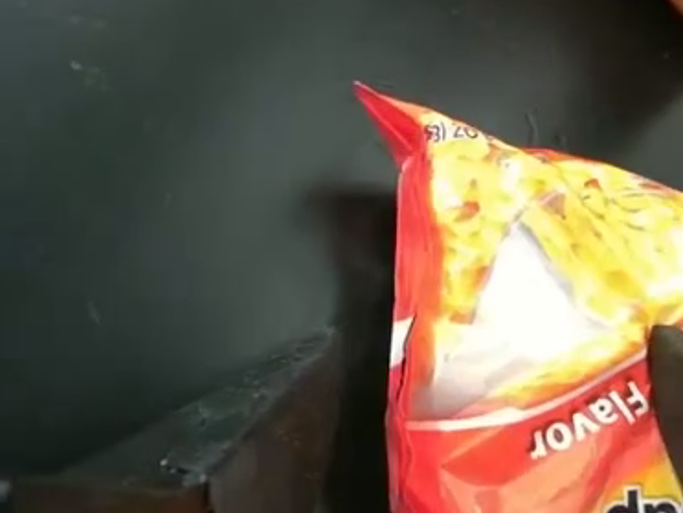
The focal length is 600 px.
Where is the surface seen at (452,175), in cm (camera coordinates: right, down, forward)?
(1.9, -1.4, 9.9)

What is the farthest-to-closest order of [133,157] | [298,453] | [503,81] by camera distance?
[503,81] → [133,157] → [298,453]

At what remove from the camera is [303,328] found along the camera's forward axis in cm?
12.3

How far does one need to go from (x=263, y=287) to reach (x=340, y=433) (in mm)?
33

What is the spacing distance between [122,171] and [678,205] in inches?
4.24

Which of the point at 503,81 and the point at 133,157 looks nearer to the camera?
the point at 133,157

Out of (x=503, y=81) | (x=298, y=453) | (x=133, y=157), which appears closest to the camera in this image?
(x=298, y=453)

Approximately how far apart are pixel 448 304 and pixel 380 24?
3.18 inches

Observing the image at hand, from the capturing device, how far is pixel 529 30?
0.155m

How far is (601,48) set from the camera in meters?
0.161

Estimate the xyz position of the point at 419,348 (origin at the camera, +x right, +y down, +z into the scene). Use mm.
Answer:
(13, 15, 95)

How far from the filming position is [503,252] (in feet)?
0.318

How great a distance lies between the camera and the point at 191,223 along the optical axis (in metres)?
0.122

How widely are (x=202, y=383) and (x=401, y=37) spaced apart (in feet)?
0.298

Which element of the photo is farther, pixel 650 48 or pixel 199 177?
pixel 650 48

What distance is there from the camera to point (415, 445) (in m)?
0.091

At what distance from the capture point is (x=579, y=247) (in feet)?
0.321

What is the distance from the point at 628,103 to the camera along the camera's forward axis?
0.159m

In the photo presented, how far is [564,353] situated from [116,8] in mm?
111

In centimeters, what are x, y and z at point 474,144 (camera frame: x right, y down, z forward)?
(2.3, -2.0, 10.2)

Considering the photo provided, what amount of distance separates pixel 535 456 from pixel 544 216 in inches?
1.56

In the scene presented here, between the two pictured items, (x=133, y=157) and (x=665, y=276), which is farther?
(x=133, y=157)

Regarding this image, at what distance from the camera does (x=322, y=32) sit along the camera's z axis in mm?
139
